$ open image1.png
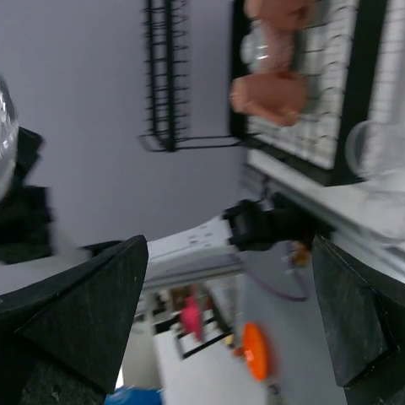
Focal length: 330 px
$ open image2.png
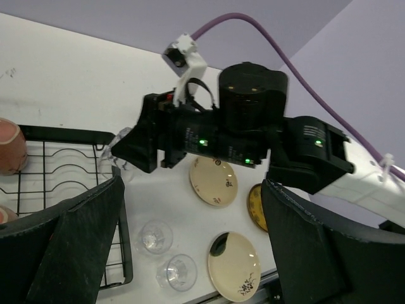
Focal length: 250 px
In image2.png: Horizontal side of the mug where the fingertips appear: right
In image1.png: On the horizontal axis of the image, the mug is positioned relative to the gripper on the right.
